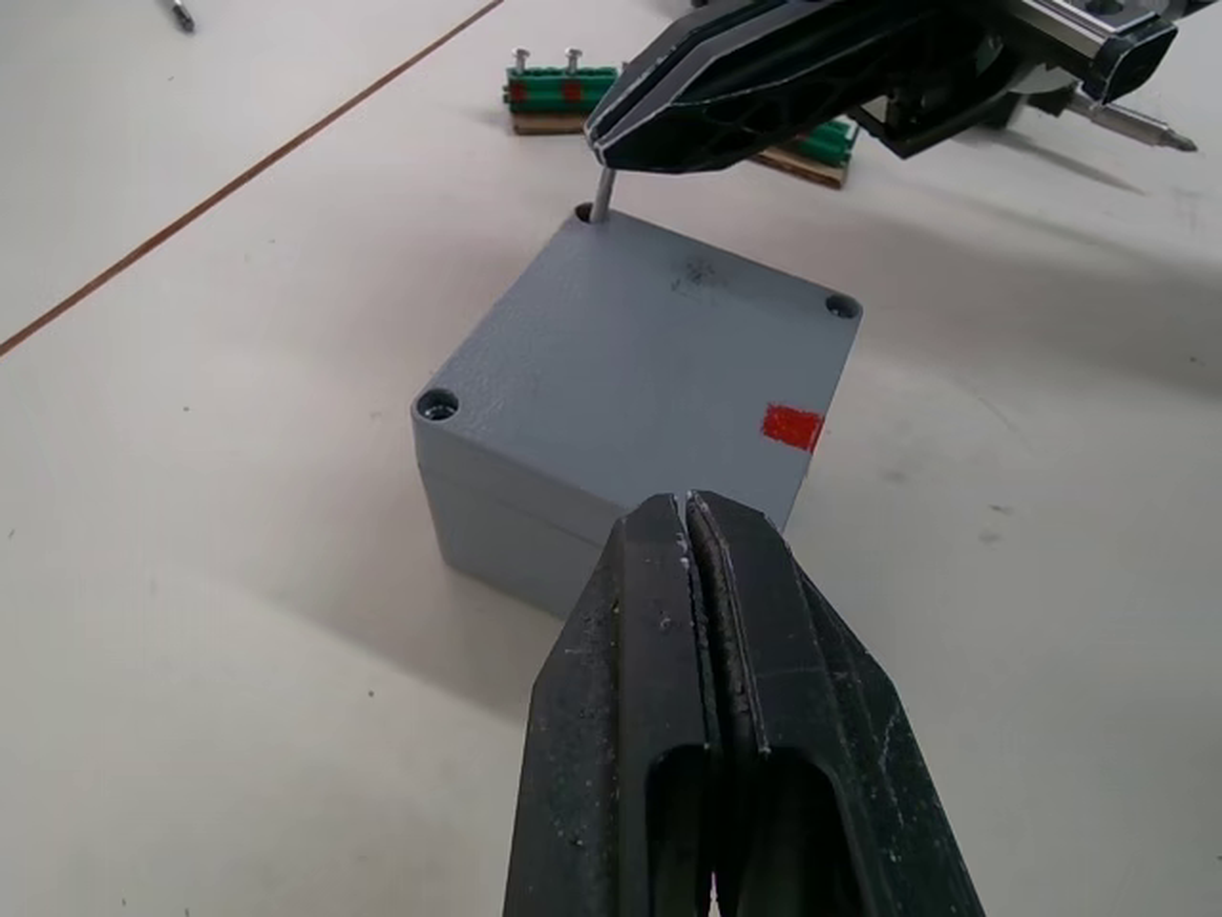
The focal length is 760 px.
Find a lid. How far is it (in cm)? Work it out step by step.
Location: (650, 365)
Edges: (476, 329), (811, 453)
Size in pixels = √((811 − 476)² + (453 − 329)²) = 357 px
Real size ≈ 7.1 cm
Distance = focal length × real size ÷ size in pixels = 760 × 7.1 ÷ 357 = 15.1 cm
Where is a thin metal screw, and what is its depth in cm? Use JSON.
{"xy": [602, 191], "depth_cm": 17.3}
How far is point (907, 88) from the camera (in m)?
0.169
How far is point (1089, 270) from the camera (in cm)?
28.2
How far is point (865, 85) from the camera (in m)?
0.164
